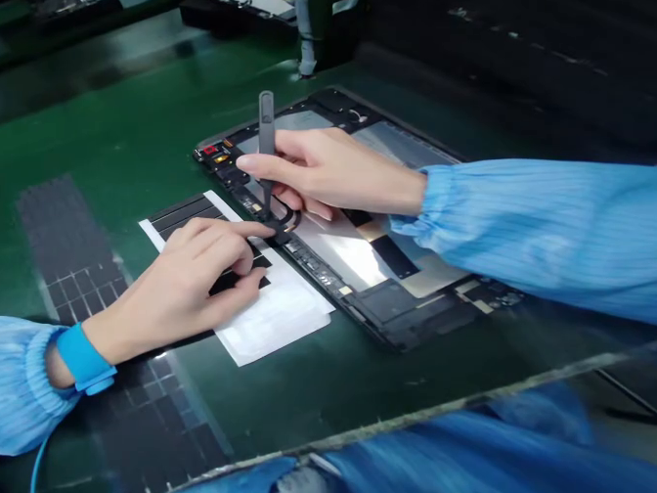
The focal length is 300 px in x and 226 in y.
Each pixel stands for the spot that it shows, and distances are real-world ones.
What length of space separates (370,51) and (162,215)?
11.11 inches

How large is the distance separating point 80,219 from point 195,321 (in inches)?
6.93

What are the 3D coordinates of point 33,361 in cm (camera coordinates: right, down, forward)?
(-15.9, 9.0, 13.1)

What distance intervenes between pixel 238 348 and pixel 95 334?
0.295 ft

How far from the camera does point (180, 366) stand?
7.45 inches

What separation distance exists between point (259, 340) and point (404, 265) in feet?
0.361

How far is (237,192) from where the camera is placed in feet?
0.769

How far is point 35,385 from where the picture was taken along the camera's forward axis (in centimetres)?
12.6

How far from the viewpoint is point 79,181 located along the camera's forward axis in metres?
0.234

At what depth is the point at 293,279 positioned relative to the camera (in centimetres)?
22.3

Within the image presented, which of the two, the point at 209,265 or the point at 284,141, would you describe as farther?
the point at 284,141

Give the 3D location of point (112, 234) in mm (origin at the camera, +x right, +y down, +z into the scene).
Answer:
(-178, -11, 219)

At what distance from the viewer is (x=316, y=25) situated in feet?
0.887

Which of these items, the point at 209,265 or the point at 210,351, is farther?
the point at 210,351

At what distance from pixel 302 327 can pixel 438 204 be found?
0.121 m

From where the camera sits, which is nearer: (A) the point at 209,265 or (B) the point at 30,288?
(A) the point at 209,265

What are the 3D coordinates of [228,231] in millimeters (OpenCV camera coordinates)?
(-55, -11, 171)

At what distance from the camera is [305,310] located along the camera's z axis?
0.706 feet

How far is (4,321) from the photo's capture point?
150 mm

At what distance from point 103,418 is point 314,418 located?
0.427 feet

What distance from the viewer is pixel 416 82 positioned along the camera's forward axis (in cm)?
29.8
